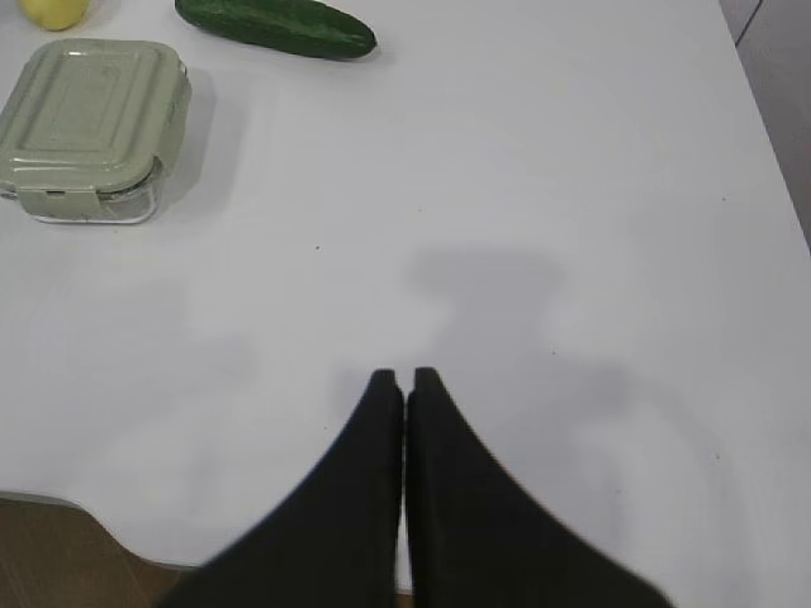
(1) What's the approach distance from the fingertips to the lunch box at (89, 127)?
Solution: 304mm
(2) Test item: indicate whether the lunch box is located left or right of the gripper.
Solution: Left
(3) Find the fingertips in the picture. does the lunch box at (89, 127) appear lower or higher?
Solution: Higher
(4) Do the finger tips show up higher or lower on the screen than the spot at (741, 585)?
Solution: Higher
